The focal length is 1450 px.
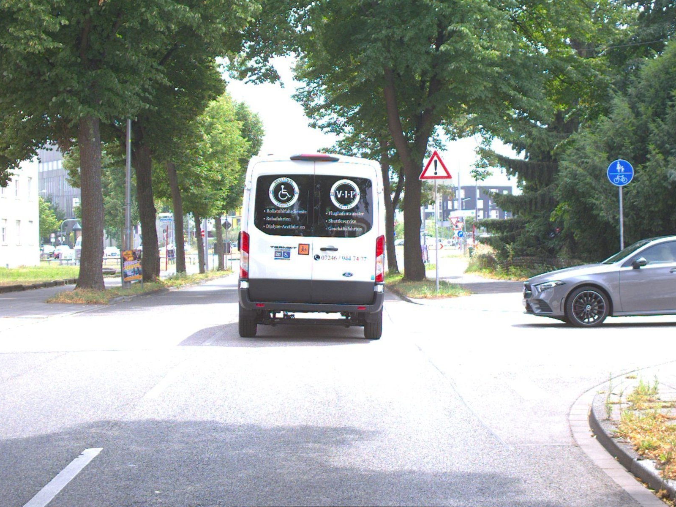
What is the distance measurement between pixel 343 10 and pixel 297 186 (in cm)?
2691

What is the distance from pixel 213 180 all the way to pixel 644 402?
47.6 m

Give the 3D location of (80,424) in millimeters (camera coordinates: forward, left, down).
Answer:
(11266, 2005, 1321)

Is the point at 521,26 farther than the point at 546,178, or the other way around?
the point at 546,178

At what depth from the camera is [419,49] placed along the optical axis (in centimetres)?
4056

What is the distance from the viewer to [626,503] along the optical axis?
8.20 metres

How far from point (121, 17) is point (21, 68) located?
477cm

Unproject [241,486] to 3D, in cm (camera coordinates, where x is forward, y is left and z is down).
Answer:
(852, 57, 136)

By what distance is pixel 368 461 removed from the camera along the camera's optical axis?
31.2 ft

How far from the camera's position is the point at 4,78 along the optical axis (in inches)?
1394

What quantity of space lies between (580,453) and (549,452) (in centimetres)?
21

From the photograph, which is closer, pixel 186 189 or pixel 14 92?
pixel 14 92

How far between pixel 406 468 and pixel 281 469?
0.81m

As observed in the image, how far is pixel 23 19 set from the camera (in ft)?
103

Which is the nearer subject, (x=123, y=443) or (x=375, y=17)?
(x=123, y=443)

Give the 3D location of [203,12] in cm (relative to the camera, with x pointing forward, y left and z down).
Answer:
(3410, 317, -564)

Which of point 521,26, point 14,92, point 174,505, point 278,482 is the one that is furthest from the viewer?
point 521,26

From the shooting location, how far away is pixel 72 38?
113 ft

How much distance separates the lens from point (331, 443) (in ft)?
34.2

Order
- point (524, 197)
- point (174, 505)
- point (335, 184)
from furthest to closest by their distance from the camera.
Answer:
point (524, 197) > point (335, 184) > point (174, 505)

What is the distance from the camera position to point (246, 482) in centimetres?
874

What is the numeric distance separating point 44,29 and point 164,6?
427 centimetres

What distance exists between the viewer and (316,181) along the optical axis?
1888 centimetres
